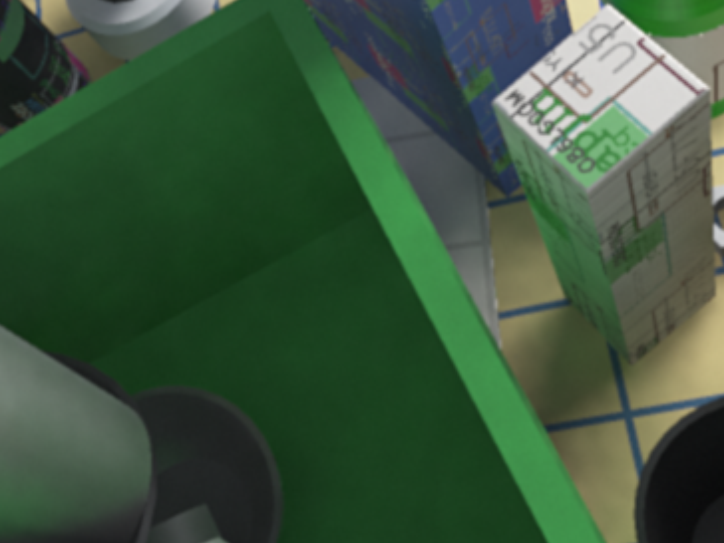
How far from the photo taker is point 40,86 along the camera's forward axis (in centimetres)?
57.9

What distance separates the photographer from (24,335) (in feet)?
1.71

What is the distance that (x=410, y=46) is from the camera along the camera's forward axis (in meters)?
0.47

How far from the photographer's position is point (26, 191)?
1.424ft

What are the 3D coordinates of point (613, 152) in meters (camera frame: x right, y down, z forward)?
(0.069, -0.033, 0.347)

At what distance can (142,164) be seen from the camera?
0.45m

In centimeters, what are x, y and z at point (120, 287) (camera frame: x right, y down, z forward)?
(-10.4, 0.7, 52.2)

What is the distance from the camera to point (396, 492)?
51.4cm

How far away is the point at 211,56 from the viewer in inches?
16.31

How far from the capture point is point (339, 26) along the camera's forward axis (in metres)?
0.55

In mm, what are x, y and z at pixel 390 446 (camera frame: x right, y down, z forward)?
(12, 73, 521)

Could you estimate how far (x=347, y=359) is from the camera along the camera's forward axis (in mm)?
539
